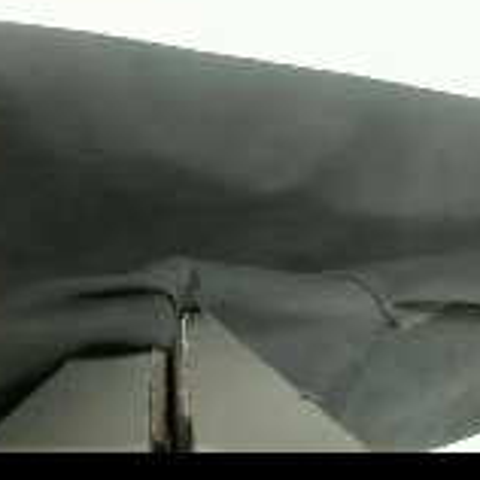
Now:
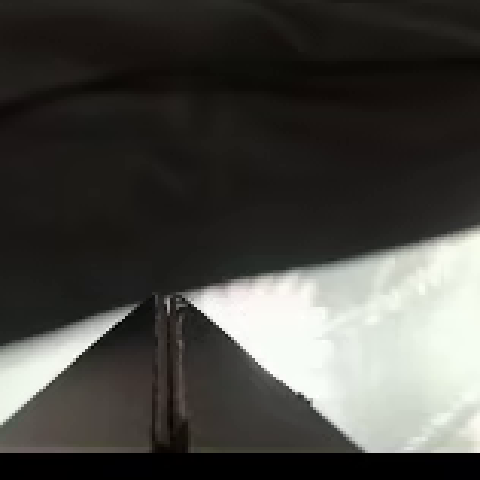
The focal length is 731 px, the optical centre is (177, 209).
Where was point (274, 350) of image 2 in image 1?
out of view
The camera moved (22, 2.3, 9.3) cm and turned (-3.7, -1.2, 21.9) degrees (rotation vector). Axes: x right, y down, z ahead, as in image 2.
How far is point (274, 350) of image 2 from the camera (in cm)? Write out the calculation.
Same point in image 1: out of view, so can't triangulate
Depth ≈ 37.4 cm
